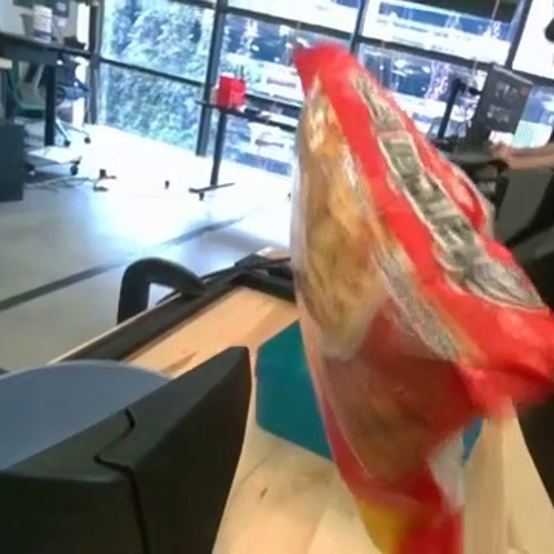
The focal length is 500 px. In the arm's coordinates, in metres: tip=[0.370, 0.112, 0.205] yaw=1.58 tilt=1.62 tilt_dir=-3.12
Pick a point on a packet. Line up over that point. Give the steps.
Packet: at (437, 340)
Spot straight below the gripper: (389, 368)
Offset right in the image ≈ 0.003 m
Offset up in the image ≈ -0.018 m (measured in the arm's xy plane; from this camera angle, the point appears above the landing spot)
Image right, in the arm's axes = (cos(yaw), sin(yaw)) = (cos(1.58), sin(1.58)) = (-0.009, 1.000)
Image up, in the arm's axes = (-sin(yaw), cos(yaw)) = (-1.000, -0.009)
Move = offset right × image right + offset up × image up = 0.003 × (-0.009, 1.000) + (-0.018) × (-1.000, -0.009) = (0.018, 0.003) m
Target = tip + move = (0.370, 0.112) + (0.018, 0.003) = (0.388, 0.115) m
Length of the move = √(0.018² + 0.003²) = 0.018 m
Lined up before the move (within 0.02 m)? 0.018 < 0.02, so yes
